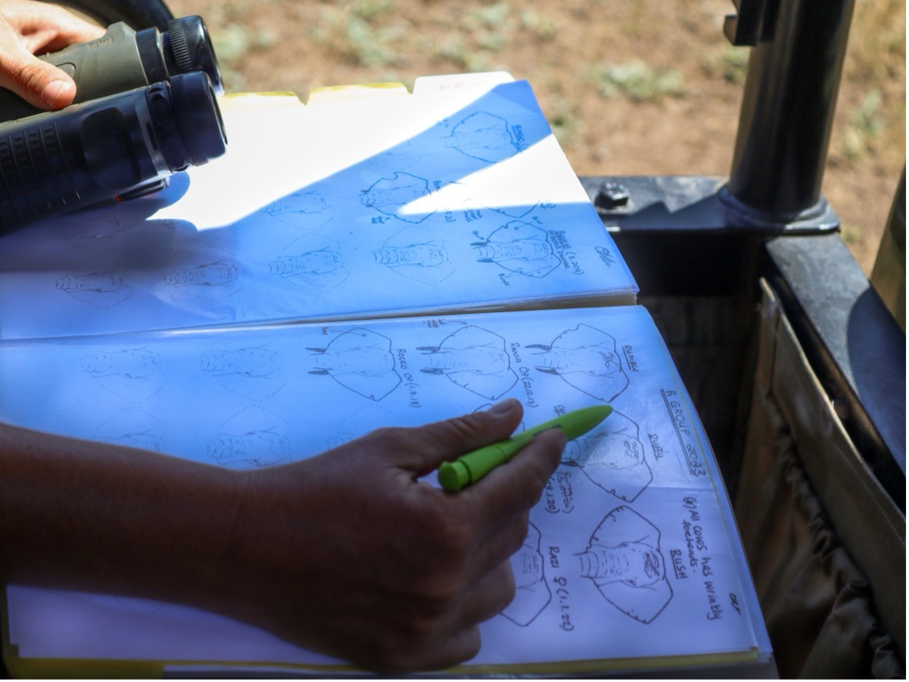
Q1. need distance the white paper sheet @ (x=325, y=224) to the binder page @ (x=264, y=411)
A: 14.9 centimeters B: 31.6 centimeters C: 67.3 centimeters D: 7.0 centimeters
A1. A

Q2. Is the green pen @ (x=515, y=444) nearer the camera than the white paper sheet @ (x=325, y=224), or is it the reverse?
A: the green pen B: the white paper sheet
A2. A

Q3. What's the camera's distance to the binocular barrel @ (x=83, y=66)?
A: 200.2 centimeters B: 74.3 centimeters C: 122.0 centimeters
A3. B

